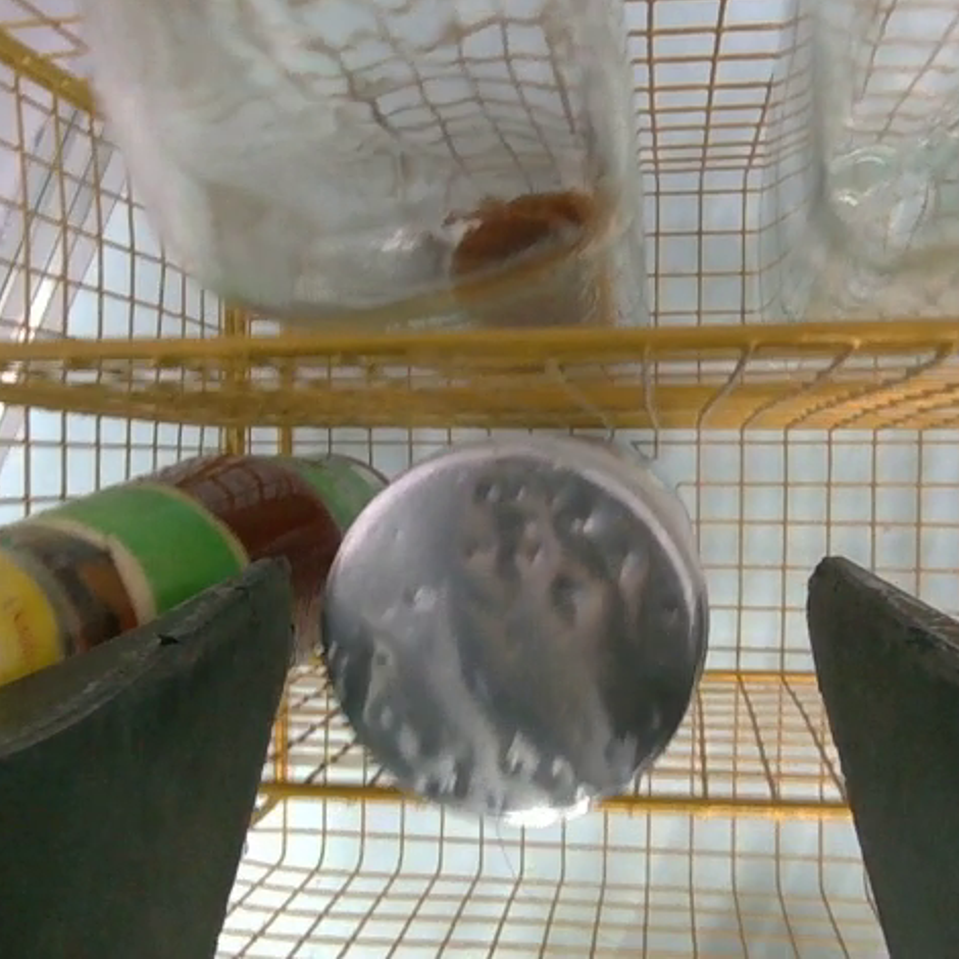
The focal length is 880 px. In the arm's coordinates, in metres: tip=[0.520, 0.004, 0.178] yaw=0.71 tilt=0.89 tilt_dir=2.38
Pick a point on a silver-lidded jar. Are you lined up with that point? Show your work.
Silver-lidded jar: at (513, 592)
Spot straight below the gripper: (549, 582)
Offset right in the picture ~ -0.002 m
Offset up in the picture ~ 0.001 m
Picture right, in the arm's axes = (cos(yaw), sin(yaw)) = (cos(0.71), sin(0.71)) = (0.758, 0.652)
Picture up, in the arm's axes = (-sin(yaw), cos(yaw)) = (-0.652, 0.758)
Move = offset right * picture right + offset up * picture up = -0.002 * (0.758, 0.652) + 0.001 * (-0.652, 0.758) = (-0.002, -0.001) m
Target = tip + move = (0.520, 0.004) + (-0.002, -0.001) = (0.518, 0.003) m
Length of the move = sqrt((-0.002)**2 + (-0.001)**2) = 0.002 m
Lined up (within 0.02 m)? 0.002 < 0.02, so yes
